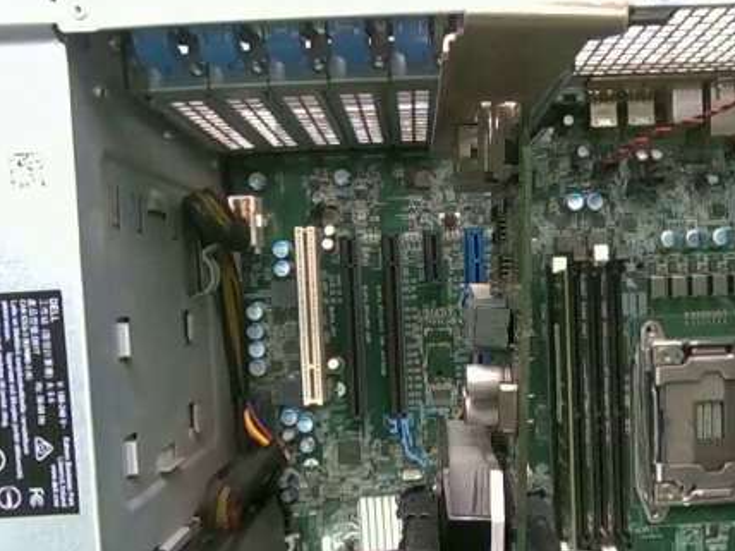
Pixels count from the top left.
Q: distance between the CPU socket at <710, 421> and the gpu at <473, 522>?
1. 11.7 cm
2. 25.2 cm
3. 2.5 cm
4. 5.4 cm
2
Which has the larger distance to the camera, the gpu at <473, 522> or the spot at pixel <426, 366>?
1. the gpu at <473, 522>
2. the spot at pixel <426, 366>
2
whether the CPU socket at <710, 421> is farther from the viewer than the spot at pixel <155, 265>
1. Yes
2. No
1
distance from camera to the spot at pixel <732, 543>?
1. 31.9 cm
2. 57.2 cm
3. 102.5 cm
1
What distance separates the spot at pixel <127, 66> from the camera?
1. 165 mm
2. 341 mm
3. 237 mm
3
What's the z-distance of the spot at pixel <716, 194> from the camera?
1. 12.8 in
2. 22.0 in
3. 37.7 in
1
